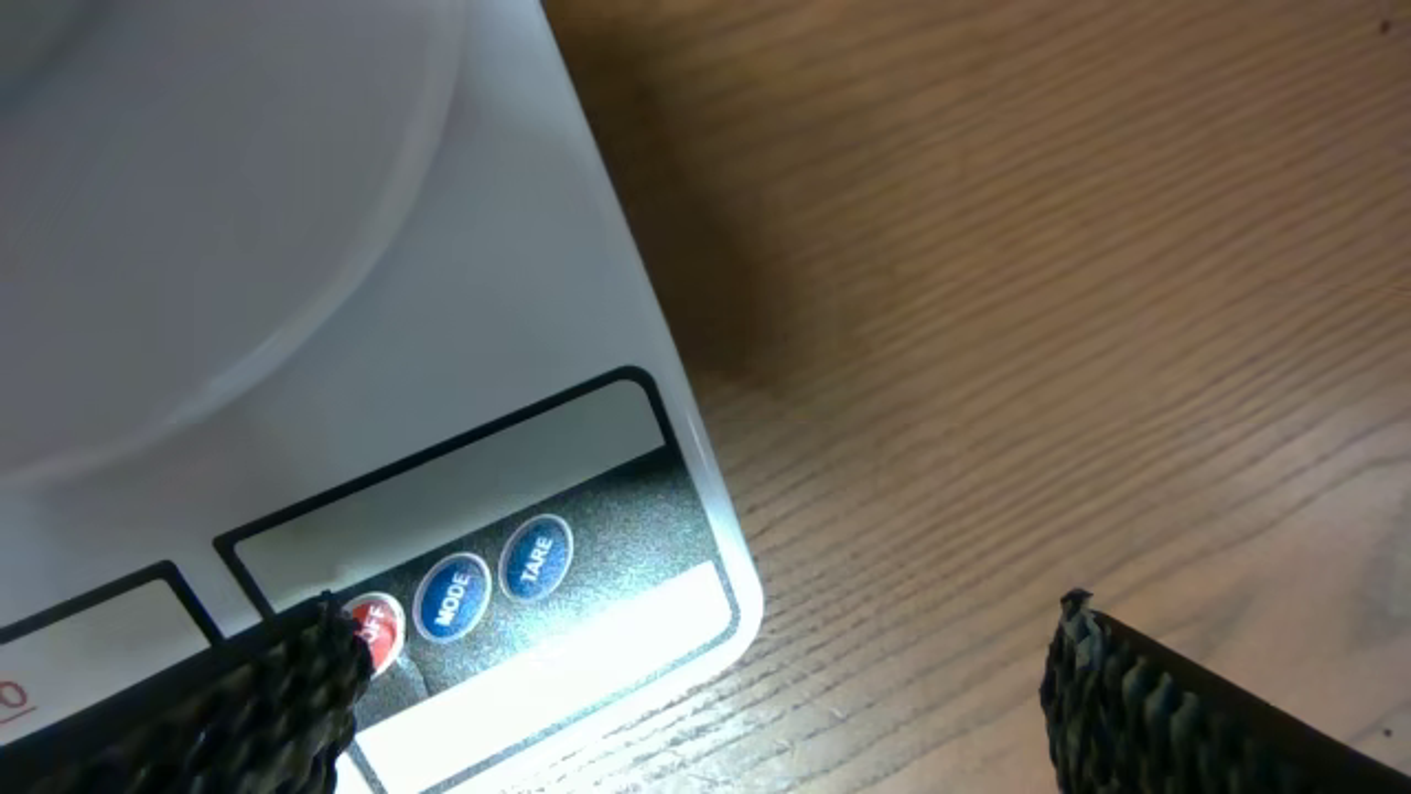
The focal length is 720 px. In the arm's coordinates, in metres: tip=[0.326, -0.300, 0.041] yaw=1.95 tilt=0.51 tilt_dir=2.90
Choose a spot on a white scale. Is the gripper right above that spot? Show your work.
White scale: pixel (428, 455)
Where the gripper would land: (648, 583)
Error right in the picture ≈ -0.036 m
Error up in the picture ≈ 0.024 m
Picture right, in the arm's axes = (cos(yaw), sin(yaw)) = (cos(1.95), sin(1.95)) = (-0.370, 0.929)
Picture up, in the arm's axes = (-sin(yaw), cos(yaw)) = (-0.929, -0.370)
Move = error right × picture right + error up × picture up = -0.036 × (-0.370, 0.929) + 0.024 × (-0.929, -0.370) = (-0.009, -0.042) m
Target = tip + move = (0.326, -0.300) + (-0.009, -0.042) = (0.317, -0.342) m
Distance to move = √((-0.009)² + (-0.042)²) = 0.043 m
Lined up (within 0.02 m)? 0.043 ≥ 0.02, so no
